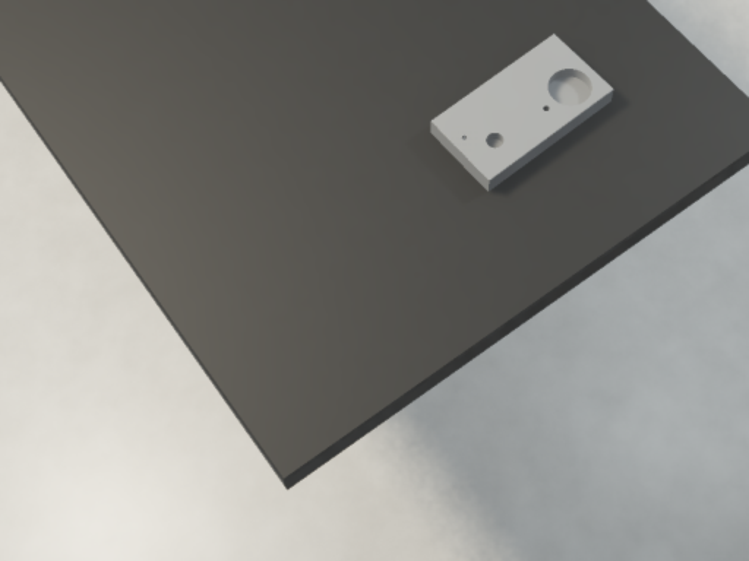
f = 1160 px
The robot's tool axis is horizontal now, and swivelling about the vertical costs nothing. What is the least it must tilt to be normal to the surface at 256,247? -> 90 deg
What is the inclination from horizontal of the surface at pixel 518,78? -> 0 deg
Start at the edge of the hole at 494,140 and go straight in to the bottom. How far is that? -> 10 mm
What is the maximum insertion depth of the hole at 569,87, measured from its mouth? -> 12 mm
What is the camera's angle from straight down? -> 25 deg
